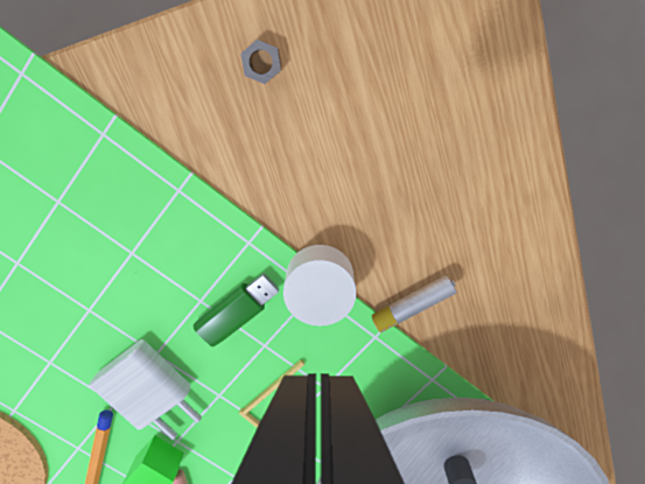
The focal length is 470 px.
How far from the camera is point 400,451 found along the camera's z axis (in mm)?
278

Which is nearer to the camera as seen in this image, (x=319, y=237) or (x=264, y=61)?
(x=264, y=61)

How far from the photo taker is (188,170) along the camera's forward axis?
0.224 meters

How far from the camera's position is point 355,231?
0.779ft

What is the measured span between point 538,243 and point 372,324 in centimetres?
9.4

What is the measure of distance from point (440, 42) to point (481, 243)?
9.9 cm

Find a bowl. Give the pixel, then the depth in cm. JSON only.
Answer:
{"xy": [492, 455], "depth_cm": 27.8}

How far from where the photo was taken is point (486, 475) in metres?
0.284

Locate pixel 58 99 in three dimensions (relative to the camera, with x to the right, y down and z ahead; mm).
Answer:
(-120, -65, 212)

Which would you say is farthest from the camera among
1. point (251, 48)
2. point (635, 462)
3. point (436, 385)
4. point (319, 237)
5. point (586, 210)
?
point (635, 462)

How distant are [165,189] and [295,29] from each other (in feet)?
0.316

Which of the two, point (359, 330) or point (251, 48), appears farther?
point (359, 330)

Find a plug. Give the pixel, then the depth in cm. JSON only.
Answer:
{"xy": [235, 310], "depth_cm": 23.9}

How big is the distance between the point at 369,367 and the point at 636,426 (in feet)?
3.561

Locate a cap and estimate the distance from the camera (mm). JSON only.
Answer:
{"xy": [320, 286], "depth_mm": 222}

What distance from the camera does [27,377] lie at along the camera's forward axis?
0.265 meters

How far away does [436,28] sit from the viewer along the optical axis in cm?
20.4

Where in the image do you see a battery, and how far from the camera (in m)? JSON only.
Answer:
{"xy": [414, 303], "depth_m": 0.237}

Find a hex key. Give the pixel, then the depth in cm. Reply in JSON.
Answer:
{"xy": [266, 393], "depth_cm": 26.5}

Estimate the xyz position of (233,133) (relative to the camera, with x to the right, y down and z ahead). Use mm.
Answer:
(-42, -51, 220)

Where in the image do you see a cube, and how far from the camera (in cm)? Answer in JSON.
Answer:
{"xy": [153, 469], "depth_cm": 26.2}

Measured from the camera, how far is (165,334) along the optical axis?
0.838 ft

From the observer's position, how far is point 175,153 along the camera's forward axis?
0.734 feet
